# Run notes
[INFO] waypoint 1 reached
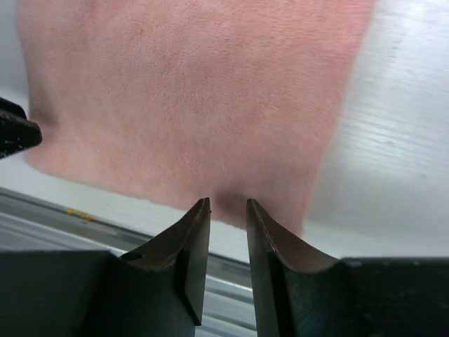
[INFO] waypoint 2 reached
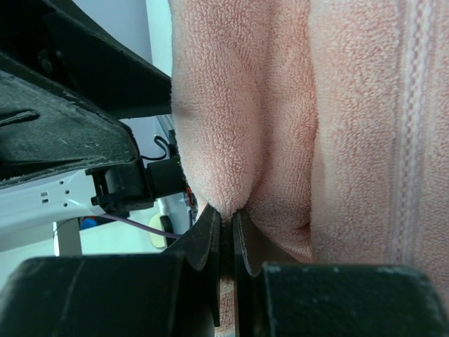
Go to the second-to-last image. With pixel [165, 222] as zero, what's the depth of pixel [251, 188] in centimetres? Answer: -5.5
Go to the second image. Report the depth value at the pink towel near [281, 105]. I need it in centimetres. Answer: 12.1
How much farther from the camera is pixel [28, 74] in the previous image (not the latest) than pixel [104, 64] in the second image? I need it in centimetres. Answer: 3.6
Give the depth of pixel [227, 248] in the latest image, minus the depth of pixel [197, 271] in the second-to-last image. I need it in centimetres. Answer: 2.2
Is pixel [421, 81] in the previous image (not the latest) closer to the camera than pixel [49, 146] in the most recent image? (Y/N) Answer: N
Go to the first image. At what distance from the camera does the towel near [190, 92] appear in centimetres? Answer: 14.3
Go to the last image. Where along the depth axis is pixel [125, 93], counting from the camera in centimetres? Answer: 13.6
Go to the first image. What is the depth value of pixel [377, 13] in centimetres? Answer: 12.6
